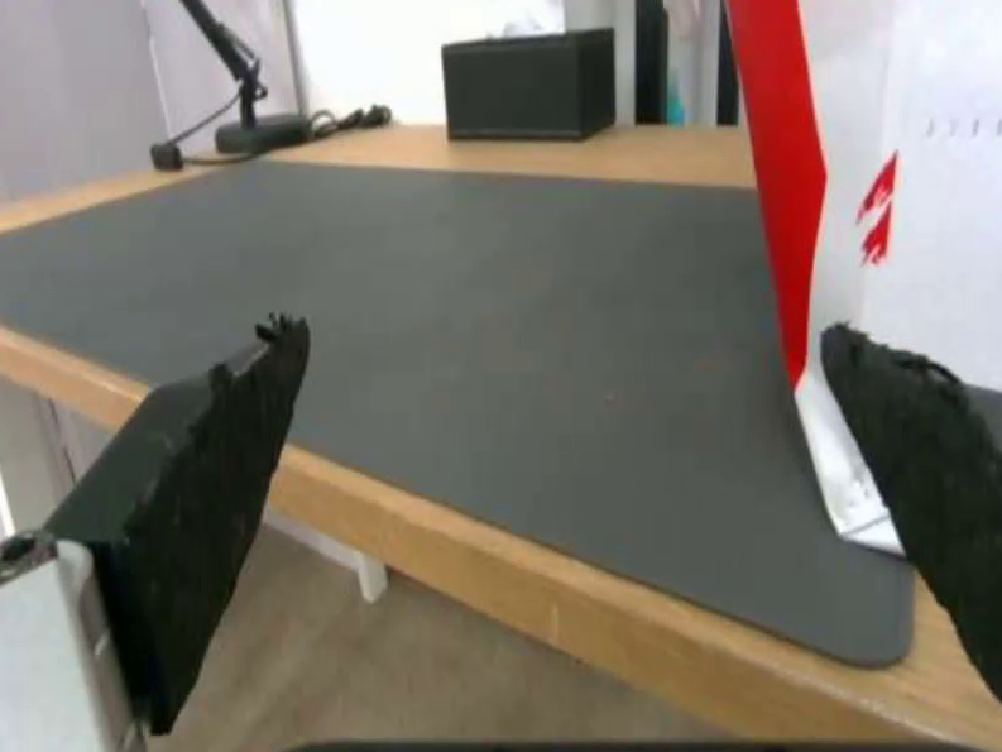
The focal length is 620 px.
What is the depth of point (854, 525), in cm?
21.4
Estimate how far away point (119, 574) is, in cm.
7.5
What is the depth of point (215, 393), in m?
0.10
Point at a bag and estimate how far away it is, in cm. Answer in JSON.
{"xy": [992, 139], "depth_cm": 16.8}
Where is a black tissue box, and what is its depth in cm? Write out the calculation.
Location: (525, 82)
Endpoints: (445, 95), (614, 82)
Size in the image = √((614 - 445)² + (95 - 82)²) = 169 px
True size ≈ 22.7 cm
Distance from the camera = focal length × true size / size in the image = 620 × 22.7 / 169 = 83.3 cm
